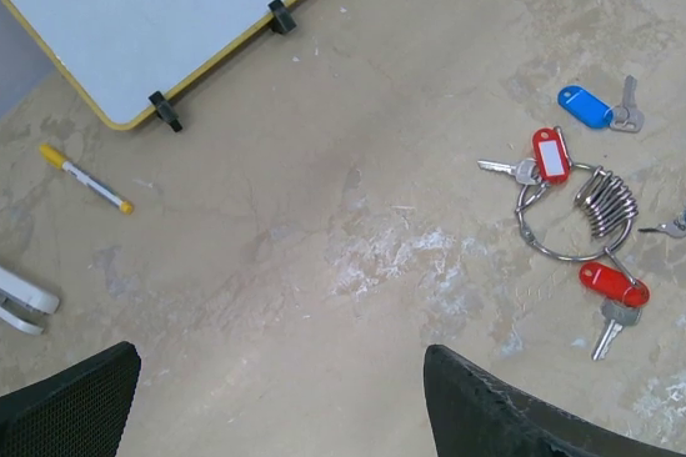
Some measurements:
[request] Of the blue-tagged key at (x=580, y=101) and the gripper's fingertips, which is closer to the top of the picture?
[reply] The blue-tagged key at (x=580, y=101).
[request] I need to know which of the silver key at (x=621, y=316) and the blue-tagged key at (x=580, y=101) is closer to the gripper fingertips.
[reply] The silver key.
